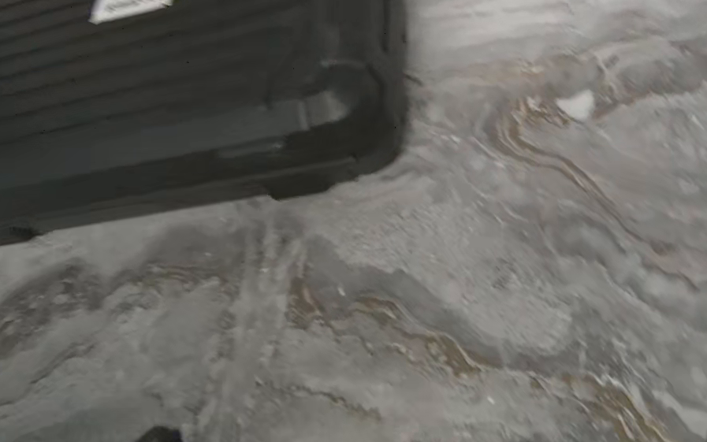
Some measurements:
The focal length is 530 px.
The range from the camera to the point at (545, 394) is 25.5 centimetres.
Between the point at (137, 27) and the point at (693, 147), the one more in the foreground is the point at (693, 147).
In the real scene, the point at (293, 413) and the point at (545, 394) are separated by 13.6 centimetres, point to point.
By my estimate, the point at (213, 129) is 31.3 centimetres from the camera.
The z-distance from the camera to the point at (513, 51) is 33.2 centimetres.
The point at (293, 413) appears at a camera distance of 31.1 centimetres.
